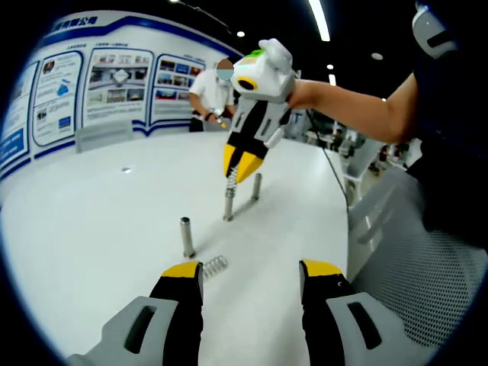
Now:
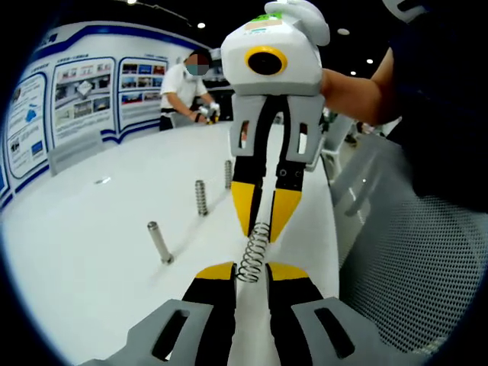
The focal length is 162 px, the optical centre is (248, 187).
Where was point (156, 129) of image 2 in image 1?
[186, 129]
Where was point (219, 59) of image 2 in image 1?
hidden
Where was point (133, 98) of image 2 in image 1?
[167, 95]
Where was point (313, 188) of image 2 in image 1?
[332, 212]
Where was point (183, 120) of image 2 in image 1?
[211, 124]
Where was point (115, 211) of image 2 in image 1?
[141, 200]
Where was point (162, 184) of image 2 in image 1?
[191, 184]
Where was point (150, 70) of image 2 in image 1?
[187, 71]
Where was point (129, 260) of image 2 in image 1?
[150, 248]
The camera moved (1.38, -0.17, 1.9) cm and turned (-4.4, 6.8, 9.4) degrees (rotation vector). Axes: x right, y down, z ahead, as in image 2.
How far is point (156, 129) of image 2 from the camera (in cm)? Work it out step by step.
In image 1: (186, 129)
Lens distortion: too large to triangulate
Depth ~ 211.5 cm
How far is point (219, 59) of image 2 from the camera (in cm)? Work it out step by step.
In image 1: hidden, so can't triangulate
Depth ~ 193.8 cm
